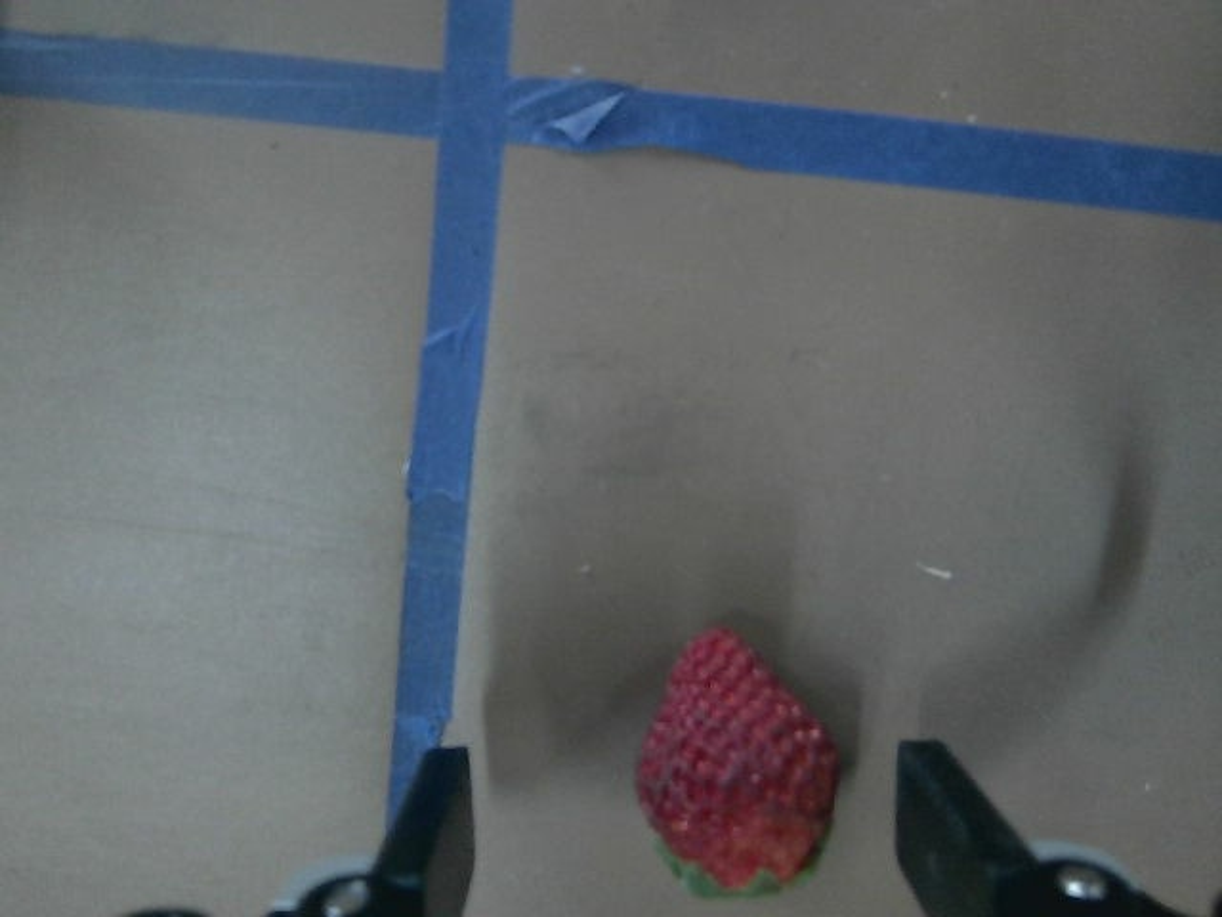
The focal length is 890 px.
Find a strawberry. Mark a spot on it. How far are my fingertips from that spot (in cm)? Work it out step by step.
Where the fingertips would meet: at (681, 781), depth ≈ 16.0 cm
Strawberry: at (736, 772), depth ≈ 13.0 cm
Ahead = object depth - fingertip depth = 13.0 - 16.0 = -3.0 cm
Right of the fingertips ≈ 0.6 cm
Down from the fingertips ≈ -1.2 cm
Straight-line distance = sqrt(ahead^2 + right^2 + down^2) = sqrt((-3.0)^2 + 0.6^2 + (-1.2)^2) = 3.3 cm
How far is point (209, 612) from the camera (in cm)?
15.3
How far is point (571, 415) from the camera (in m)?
0.146
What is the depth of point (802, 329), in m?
0.143
